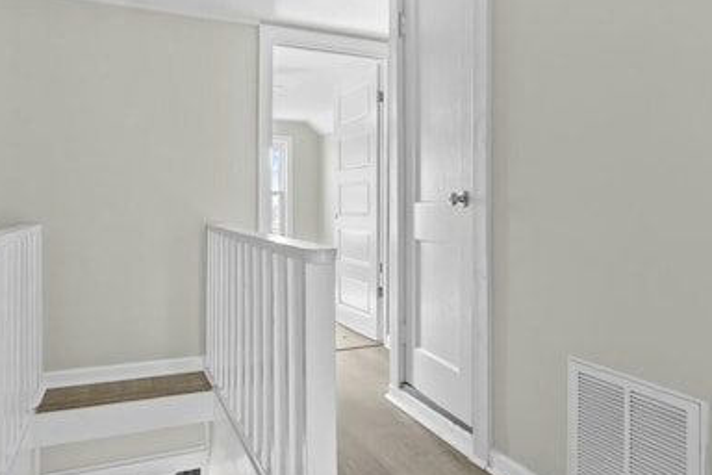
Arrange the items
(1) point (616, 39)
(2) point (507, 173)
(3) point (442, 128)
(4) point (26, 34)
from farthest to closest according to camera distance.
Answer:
1. (4) point (26, 34)
2. (3) point (442, 128)
3. (2) point (507, 173)
4. (1) point (616, 39)

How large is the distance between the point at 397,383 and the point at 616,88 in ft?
5.75

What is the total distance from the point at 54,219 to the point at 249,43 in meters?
1.49

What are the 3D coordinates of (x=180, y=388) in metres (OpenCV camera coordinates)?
(-0.94, 0.80, 2.93)

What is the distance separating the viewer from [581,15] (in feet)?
5.26

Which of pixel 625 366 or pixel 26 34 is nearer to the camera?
pixel 625 366

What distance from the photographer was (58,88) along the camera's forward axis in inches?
111

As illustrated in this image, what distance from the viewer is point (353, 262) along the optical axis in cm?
441

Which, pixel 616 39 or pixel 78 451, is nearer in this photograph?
pixel 616 39

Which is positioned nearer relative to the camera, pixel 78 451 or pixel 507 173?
pixel 507 173

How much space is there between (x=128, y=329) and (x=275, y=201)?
124 inches

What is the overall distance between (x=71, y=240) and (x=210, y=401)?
114cm

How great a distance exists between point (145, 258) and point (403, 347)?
1.53 meters

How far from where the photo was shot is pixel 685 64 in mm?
1308

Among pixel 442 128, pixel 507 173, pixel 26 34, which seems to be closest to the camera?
pixel 507 173

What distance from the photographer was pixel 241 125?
3.23 m

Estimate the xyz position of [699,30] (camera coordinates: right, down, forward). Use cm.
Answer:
(83, -50, 127)

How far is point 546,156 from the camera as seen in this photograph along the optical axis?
1759 millimetres

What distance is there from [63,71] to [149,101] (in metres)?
0.44

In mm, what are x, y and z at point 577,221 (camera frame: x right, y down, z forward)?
(683, -52, 1644)

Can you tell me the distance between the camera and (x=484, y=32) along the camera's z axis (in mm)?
1975

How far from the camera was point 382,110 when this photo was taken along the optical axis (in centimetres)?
373

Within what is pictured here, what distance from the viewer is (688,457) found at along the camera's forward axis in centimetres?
134
